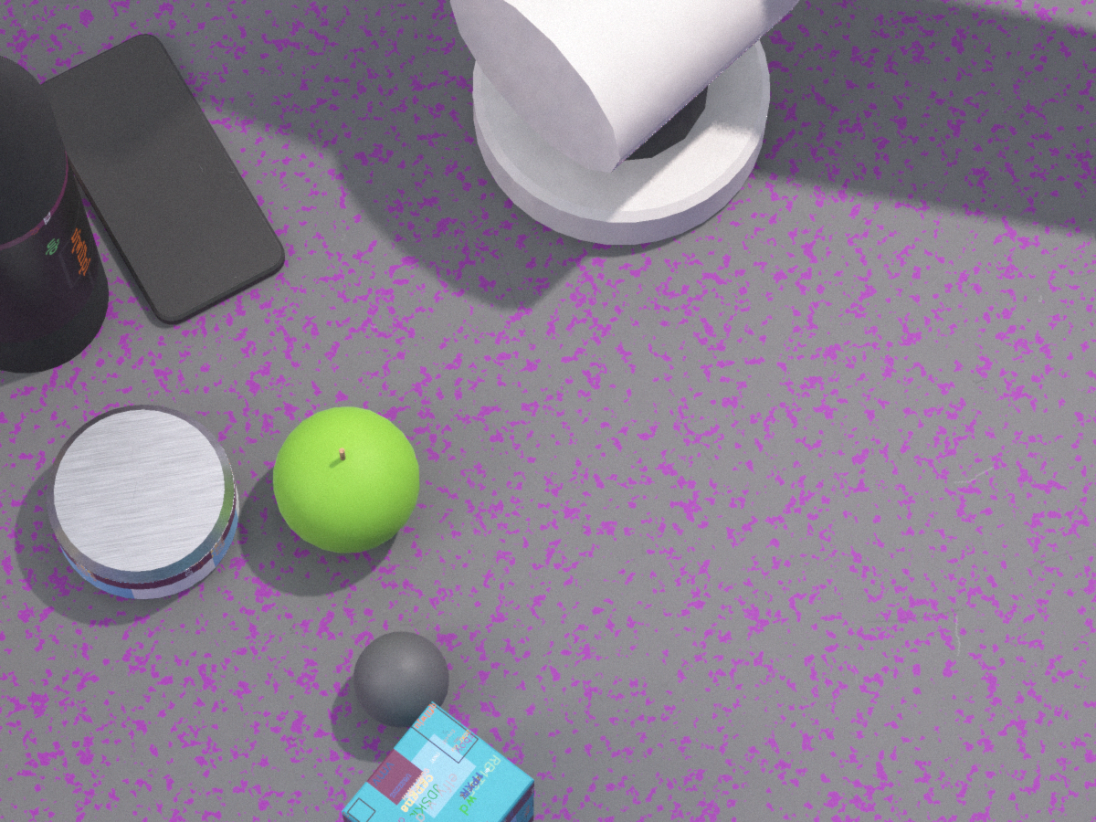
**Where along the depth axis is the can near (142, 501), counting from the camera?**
143 centimetres

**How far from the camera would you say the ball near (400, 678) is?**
140 centimetres

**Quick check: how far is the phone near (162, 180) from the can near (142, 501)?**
17 centimetres

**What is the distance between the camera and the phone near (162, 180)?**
152 centimetres

